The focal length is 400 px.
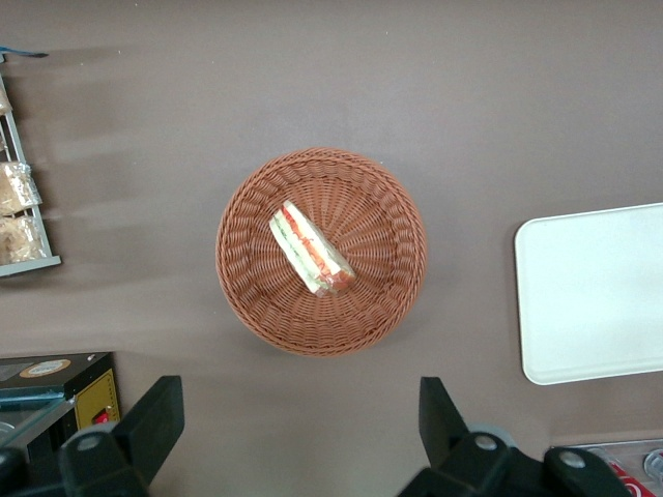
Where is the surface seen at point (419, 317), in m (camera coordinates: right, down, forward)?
(0.132, 0.099, 0.627)

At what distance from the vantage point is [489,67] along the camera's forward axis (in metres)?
0.577

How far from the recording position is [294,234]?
0.533 m

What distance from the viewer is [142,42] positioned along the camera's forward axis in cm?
57.3

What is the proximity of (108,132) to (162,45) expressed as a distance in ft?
0.489

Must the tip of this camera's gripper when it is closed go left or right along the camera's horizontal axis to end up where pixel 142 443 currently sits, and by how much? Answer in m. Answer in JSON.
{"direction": "left", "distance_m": 0.044}

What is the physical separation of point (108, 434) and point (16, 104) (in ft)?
2.231

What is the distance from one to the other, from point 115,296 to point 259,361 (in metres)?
0.246

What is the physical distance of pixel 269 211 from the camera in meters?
0.594

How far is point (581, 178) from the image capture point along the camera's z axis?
59.8 centimetres

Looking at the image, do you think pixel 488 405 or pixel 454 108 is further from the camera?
pixel 488 405

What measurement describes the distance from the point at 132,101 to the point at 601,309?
77.8 centimetres

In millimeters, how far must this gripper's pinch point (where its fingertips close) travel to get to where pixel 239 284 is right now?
439

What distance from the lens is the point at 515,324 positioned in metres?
0.629

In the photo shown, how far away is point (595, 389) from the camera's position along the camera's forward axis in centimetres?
64.3

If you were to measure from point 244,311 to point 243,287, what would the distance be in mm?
36

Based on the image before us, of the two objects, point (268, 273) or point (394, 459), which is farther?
point (394, 459)

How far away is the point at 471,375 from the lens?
640 millimetres

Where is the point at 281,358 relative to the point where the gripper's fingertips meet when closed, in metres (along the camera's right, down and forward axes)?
(-0.072, 0.114, 0.473)

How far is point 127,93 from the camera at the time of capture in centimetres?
58.3

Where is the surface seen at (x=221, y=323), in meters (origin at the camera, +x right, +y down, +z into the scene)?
(-0.177, 0.109, 0.629)

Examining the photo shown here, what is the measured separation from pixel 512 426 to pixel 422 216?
0.375m

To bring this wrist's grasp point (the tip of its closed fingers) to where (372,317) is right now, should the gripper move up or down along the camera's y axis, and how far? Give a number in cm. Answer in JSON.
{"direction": "down", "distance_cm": 4.1}

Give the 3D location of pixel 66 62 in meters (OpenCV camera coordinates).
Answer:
(-0.387, -0.277, 0.577)
